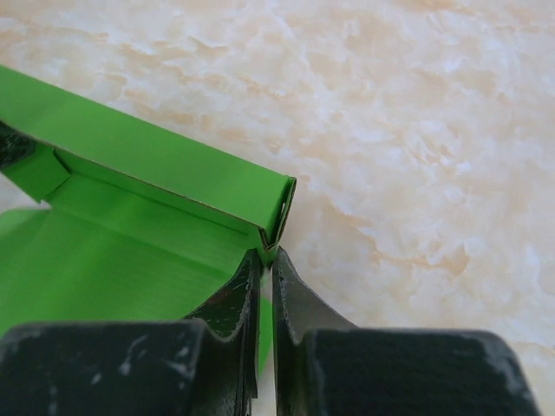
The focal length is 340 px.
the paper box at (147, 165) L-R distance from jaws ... left by 0.041 meters
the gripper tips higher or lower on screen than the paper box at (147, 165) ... lower
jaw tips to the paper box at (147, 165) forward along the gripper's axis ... 0.008 meters
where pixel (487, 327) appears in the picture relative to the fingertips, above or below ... below
